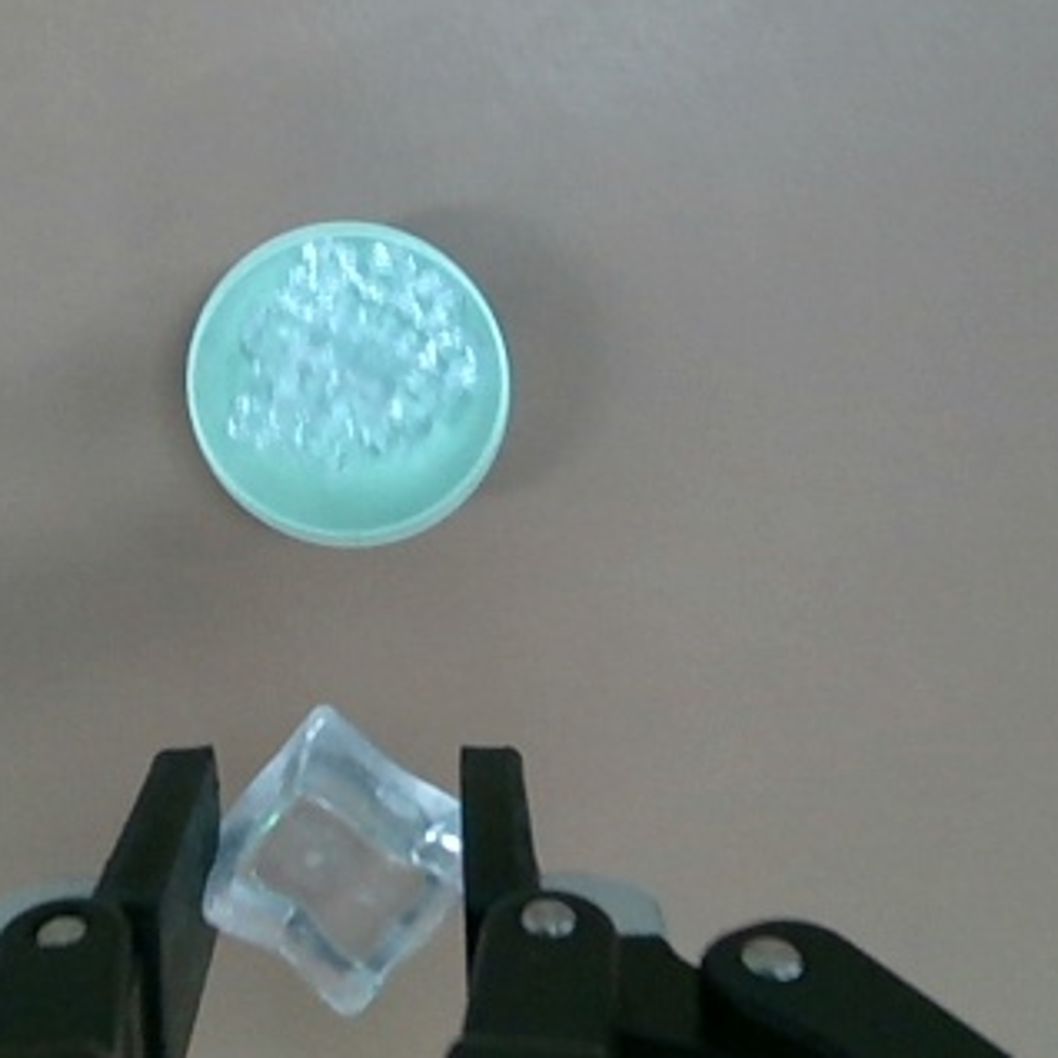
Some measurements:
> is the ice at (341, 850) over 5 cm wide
no
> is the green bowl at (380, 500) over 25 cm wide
no
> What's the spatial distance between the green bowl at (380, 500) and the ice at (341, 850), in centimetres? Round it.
40 cm
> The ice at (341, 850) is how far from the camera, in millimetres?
170 mm
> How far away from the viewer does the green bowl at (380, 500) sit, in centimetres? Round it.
57 cm
